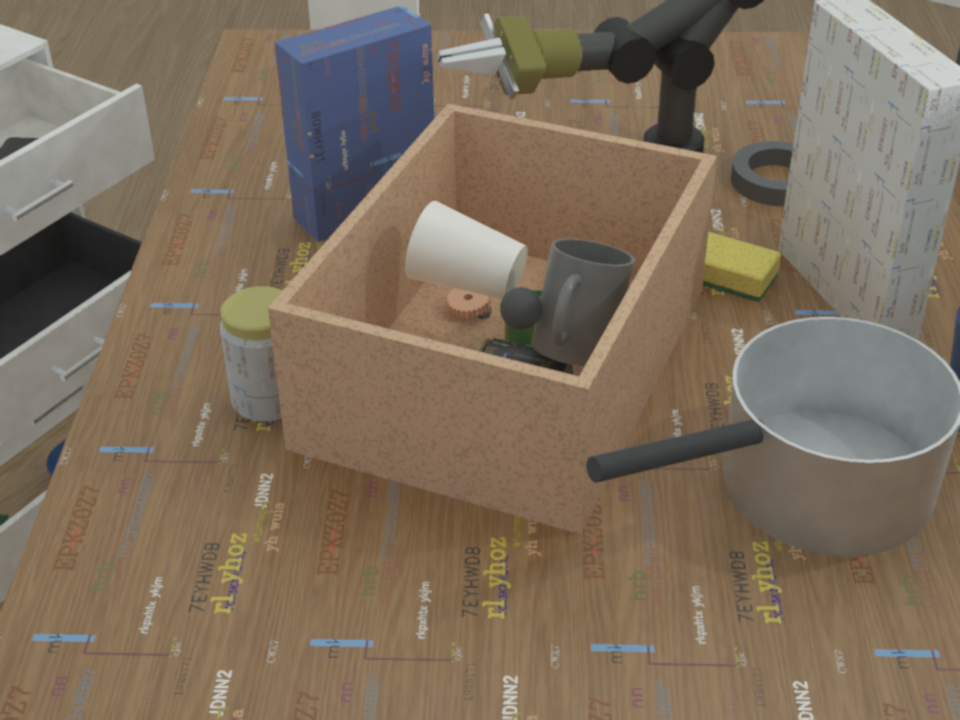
Query: If you measured straight from the mug located at (580, 298) to the ball located at (521, 308) with a ruler, what would you get?
Result: Roughly 0.06 metres in a straight line.
Query: the depth at the mug located at (580, 298)?
Result: The mug located at (580, 298) sits about 1.31 metres away.
Query: What distance is the jar located at (251, 353) from the camera at?
Result: 1.34 metres, roughly.
Query: Distance between the jar located at (251, 353) and the cup located at (463, 254) please
Result: 0.22 metres
